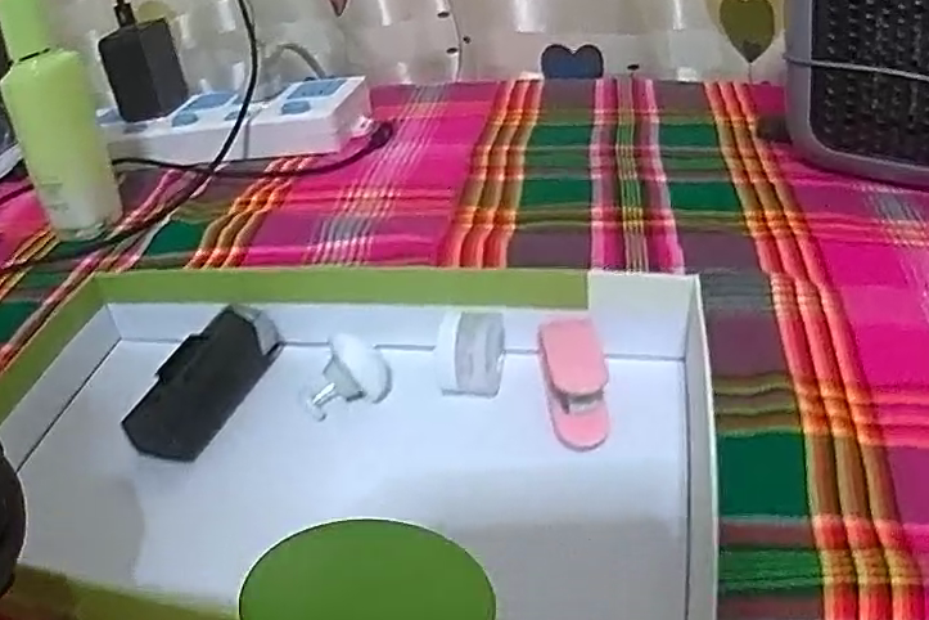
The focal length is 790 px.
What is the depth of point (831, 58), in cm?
31.6
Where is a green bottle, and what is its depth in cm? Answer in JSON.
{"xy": [52, 107], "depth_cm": 39.7}
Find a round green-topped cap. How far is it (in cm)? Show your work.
Location: (351, 606)
Edge pixels: (239, 608), (495, 608)
Apparent span = 495 - 239 = 256 px
Physical span ≈ 3.3 cm
Depth = focal length · physical span / apparent span = 790 · 3.3 / 256 = 10.2 cm
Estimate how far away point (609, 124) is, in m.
0.444
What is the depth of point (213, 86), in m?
0.645
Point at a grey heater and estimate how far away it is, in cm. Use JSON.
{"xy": [893, 13], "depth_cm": 28.4}
